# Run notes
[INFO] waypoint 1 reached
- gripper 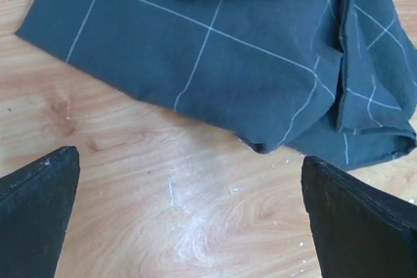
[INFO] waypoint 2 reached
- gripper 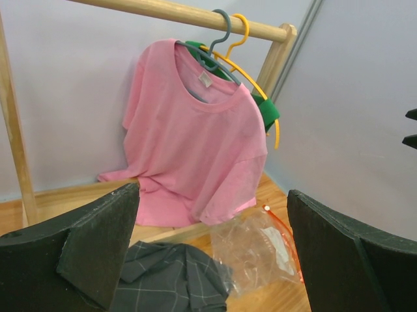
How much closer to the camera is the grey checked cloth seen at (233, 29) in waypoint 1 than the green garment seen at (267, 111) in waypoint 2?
22.4 centimetres
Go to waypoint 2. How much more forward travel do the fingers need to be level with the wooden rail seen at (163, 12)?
approx. 35.5 centimetres
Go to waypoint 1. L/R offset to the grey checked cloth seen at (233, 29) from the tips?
right 2.9 centimetres
